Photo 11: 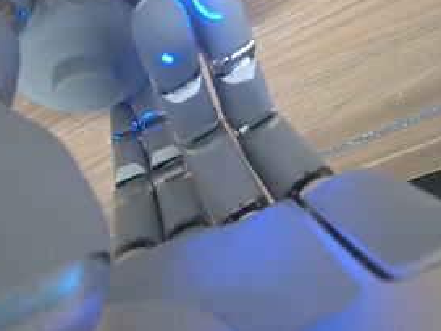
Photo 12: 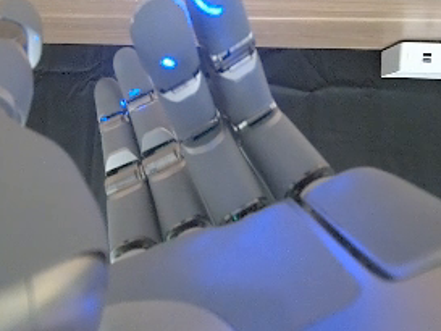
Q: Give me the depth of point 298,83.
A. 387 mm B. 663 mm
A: B.
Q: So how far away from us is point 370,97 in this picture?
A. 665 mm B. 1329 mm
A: A.
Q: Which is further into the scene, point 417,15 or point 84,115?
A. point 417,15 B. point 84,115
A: B.
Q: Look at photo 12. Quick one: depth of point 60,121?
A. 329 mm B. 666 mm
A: B.
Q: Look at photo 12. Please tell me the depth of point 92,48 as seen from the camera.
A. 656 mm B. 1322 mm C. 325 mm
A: A.
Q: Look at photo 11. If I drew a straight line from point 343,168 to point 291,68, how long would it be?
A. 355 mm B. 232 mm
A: B.
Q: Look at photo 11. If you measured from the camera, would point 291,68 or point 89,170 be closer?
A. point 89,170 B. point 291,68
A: B.
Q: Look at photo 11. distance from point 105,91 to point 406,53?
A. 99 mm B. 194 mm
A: B.
